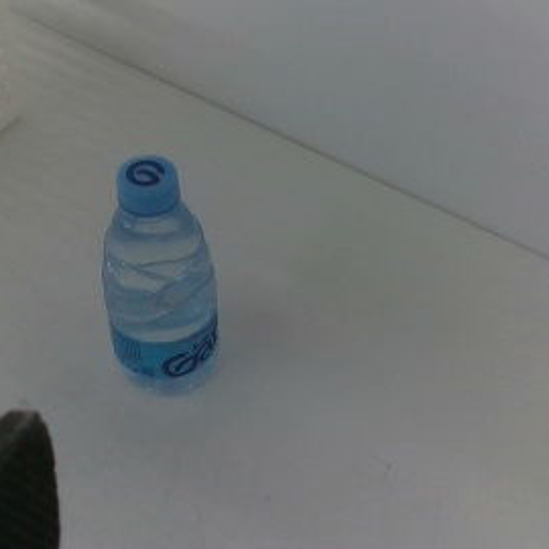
<question>Robot gripper fingers open to 3 cm: is the bottle near <157, 269> narrow enough to fit between them?
1. No
2. Yes</question>
<answer>1. No</answer>
<question>Should the bottle near <157, 269> be moved right or left so that it lands in the horizontal middle of the photo?
1. right
2. left</question>
<answer>1. right</answer>
